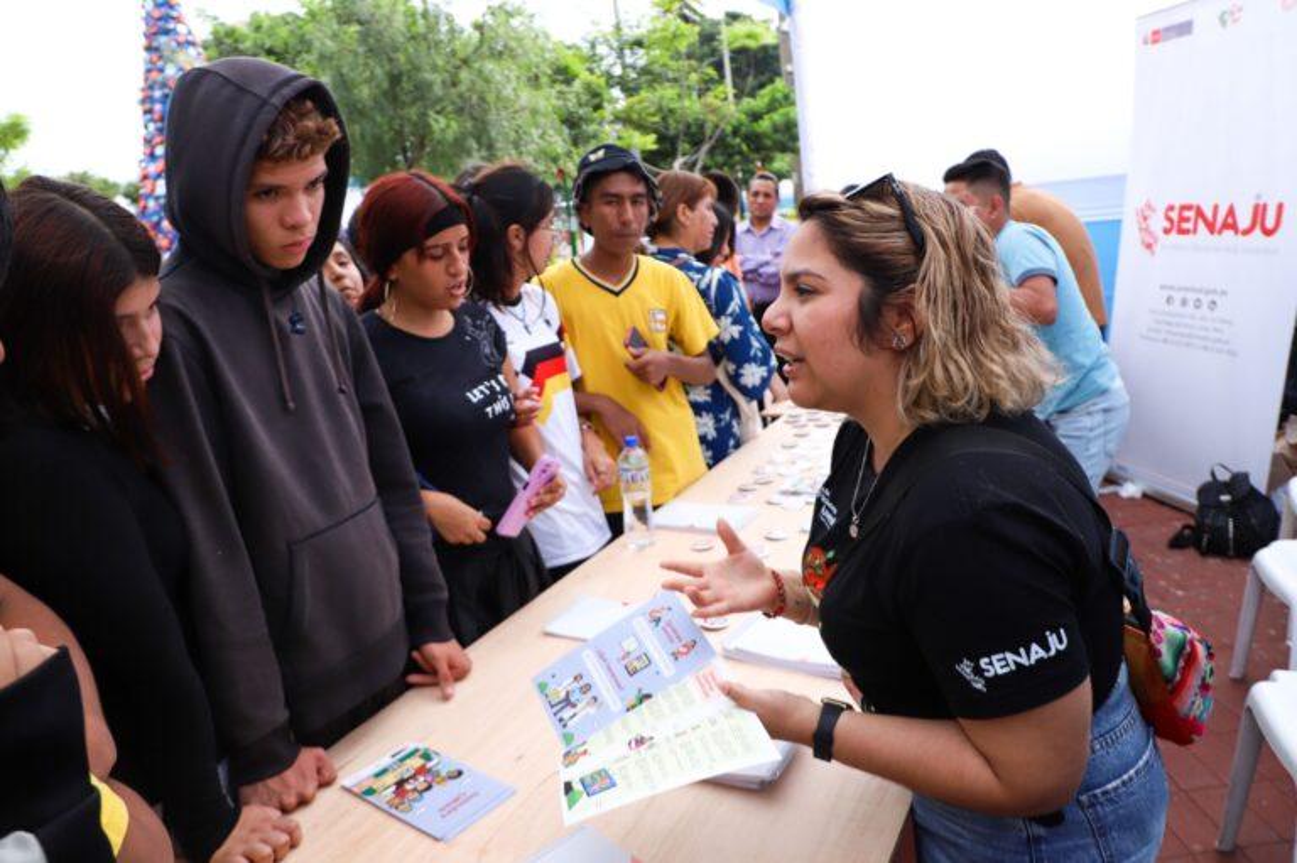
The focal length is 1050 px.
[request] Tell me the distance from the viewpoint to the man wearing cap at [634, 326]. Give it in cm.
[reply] About 238 cm.
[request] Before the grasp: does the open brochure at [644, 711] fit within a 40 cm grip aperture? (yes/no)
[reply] Yes.
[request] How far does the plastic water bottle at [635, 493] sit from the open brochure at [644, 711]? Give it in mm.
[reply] About 965 mm.
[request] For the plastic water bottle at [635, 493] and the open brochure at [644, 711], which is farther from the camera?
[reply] The plastic water bottle.
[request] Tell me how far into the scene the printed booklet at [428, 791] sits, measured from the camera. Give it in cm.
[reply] About 133 cm.
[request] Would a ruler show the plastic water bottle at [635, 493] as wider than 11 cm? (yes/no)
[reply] No.
